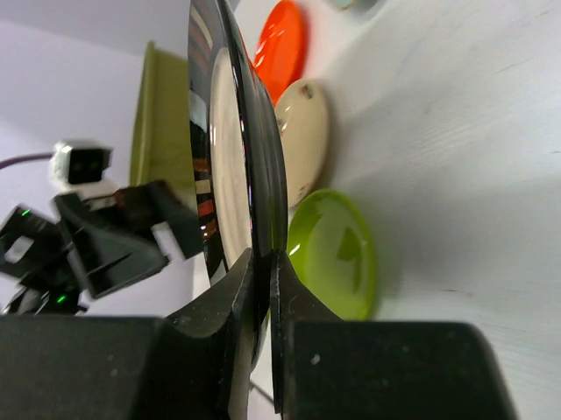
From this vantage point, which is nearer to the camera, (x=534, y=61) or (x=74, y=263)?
(x=534, y=61)

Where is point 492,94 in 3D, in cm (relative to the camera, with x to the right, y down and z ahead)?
(12.8, -7.3, 20.5)

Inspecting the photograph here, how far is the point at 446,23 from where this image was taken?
23.8 centimetres

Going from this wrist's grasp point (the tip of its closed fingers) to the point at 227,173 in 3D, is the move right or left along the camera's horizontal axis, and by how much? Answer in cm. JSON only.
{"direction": "left", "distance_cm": 3.2}

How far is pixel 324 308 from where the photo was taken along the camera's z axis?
7.9 centimetres

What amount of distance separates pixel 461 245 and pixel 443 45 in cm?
14.2

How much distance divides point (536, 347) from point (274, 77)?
0.429 m

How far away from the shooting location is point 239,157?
0.219m

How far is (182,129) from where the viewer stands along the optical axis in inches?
20.45

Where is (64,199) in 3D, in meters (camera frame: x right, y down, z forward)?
(-0.196, -0.014, 0.307)

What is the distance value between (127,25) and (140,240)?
74.0 centimetres

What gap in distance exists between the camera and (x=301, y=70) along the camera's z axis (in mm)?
428

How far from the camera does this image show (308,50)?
418 mm

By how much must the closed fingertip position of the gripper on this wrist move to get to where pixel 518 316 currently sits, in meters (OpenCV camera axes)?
(0.134, 0.038, 0.033)

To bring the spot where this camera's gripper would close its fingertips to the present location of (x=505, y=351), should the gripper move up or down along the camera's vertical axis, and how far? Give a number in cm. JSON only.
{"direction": "down", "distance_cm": 5.9}

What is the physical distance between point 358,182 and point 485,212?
0.412 feet

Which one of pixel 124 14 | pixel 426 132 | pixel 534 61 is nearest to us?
pixel 534 61

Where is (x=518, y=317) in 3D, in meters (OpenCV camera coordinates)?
(0.128, 0.055, 0.182)

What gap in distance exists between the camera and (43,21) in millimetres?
787

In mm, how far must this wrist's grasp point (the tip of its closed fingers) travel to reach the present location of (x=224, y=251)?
124

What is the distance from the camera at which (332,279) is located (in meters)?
0.332

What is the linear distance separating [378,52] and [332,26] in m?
0.098

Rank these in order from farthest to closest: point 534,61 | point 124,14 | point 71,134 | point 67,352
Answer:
point 71,134 → point 124,14 → point 534,61 → point 67,352

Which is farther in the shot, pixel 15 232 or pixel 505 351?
pixel 15 232

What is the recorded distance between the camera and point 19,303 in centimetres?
40.0

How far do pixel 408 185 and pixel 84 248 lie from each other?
10.97 inches

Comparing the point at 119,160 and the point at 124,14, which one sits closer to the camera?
the point at 124,14
